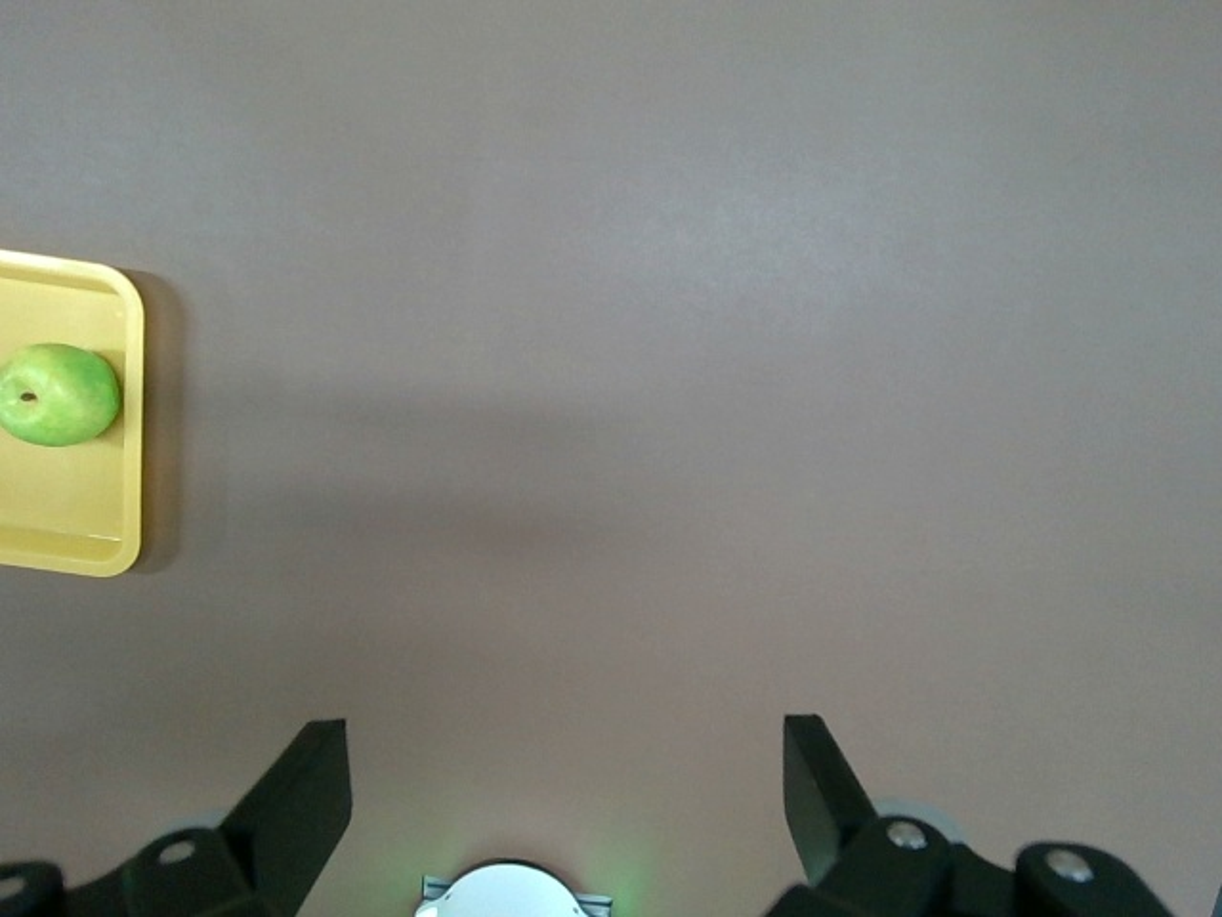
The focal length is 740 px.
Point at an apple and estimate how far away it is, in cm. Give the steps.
Position in the image: (62, 396)
Edge pixels: (60, 344), (60, 446)
Span in pixels = 446 - 344 = 102 px
Real span ≈ 7.8 cm
Depth = focal length × real span / span in pixels = 740 × 7.8 / 102 = 56.6 cm
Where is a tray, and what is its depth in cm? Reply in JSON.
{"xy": [69, 497], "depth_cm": 64.3}
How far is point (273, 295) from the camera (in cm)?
61.0
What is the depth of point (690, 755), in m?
0.69
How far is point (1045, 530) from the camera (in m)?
0.64
